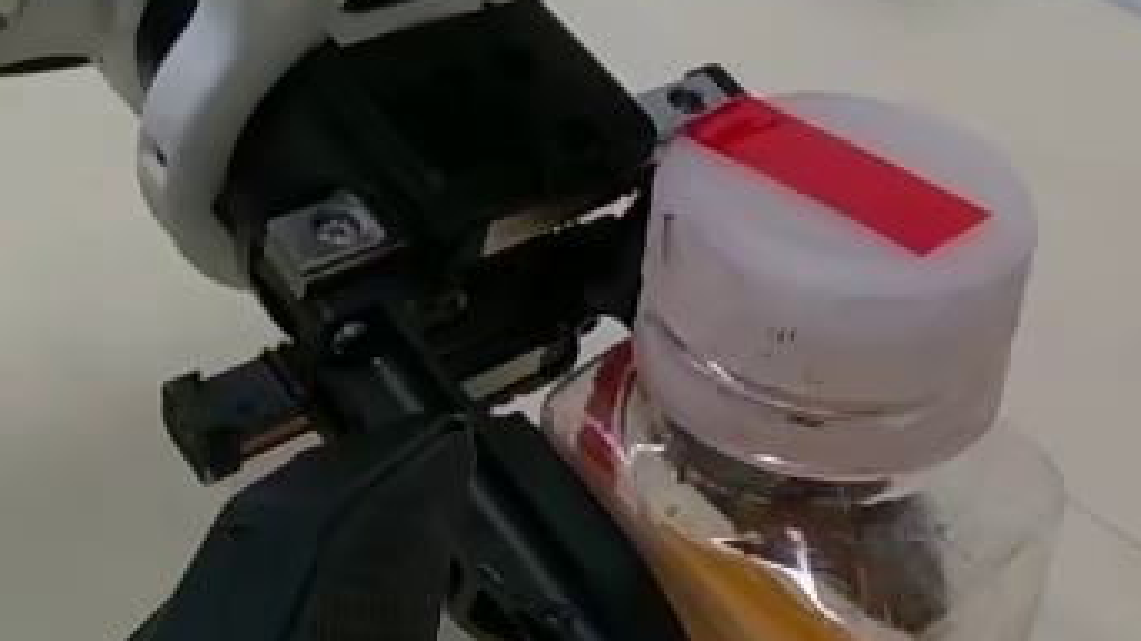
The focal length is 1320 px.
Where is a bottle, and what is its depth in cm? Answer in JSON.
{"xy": [792, 435], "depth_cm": 13.9}
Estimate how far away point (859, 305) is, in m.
0.13
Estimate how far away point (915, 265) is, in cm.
13.3
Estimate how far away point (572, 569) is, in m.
0.15
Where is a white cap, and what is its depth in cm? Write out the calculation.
Location: (815, 345)
Edge pixels: (647, 247), (1016, 326)
Apparent size = √((1016 - 647)² + (326 - 247)²) = 377 px
Actual size ≈ 4.0 cm
Depth = focal length · actual size / apparent size = 1320 · 4.0 / 377 = 14.0 cm
